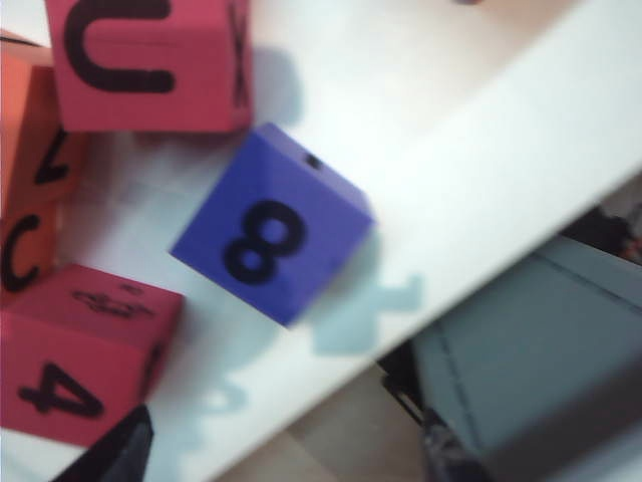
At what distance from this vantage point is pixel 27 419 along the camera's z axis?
17.2cm

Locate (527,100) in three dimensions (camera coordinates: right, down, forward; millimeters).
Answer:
(80, -57, 185)

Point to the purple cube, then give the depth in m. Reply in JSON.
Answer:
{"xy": [272, 223], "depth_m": 0.148}

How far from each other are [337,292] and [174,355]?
0.282 feet

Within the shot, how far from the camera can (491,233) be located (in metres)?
0.204

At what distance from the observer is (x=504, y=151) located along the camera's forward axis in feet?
0.629

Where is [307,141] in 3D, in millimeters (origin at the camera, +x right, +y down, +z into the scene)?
(-9, -42, 190)

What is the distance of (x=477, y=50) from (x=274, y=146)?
9.5cm

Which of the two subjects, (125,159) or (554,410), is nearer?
(125,159)

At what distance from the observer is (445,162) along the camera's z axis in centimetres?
19.3

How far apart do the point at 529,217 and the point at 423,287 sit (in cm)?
5.5

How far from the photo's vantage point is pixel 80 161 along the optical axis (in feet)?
0.608

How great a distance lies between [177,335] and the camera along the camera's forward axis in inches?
8.60

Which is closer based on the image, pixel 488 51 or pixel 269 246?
pixel 269 246

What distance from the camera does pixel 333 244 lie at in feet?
0.493

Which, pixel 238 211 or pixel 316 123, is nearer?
pixel 238 211

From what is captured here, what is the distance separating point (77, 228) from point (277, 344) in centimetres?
10.4

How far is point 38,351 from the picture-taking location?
162mm
